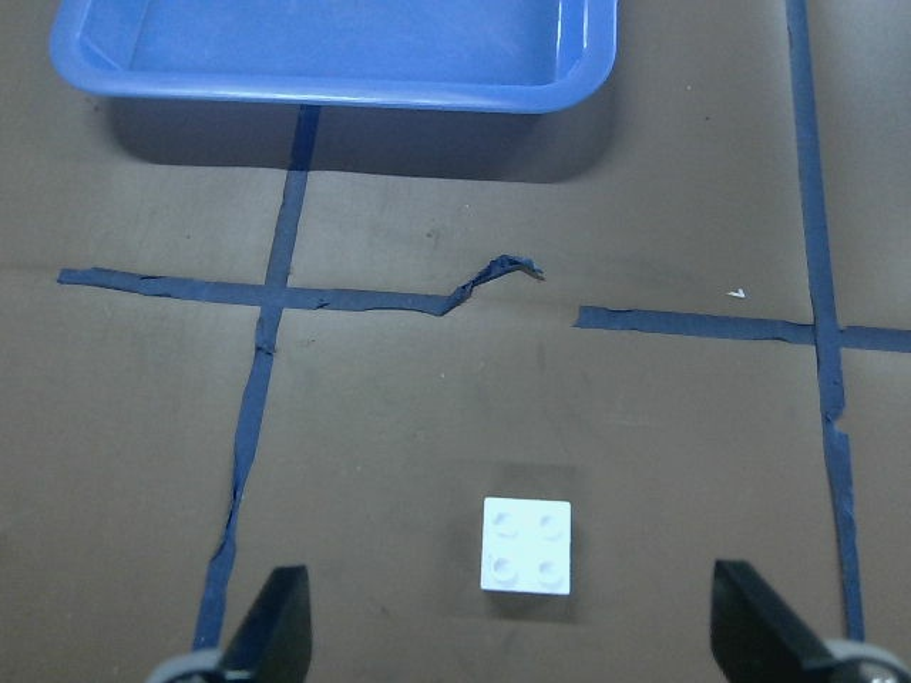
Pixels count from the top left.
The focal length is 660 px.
Input: How far in front of the end effector tip, along its axis, is the white block? Measure in metres.
Output: 0.076
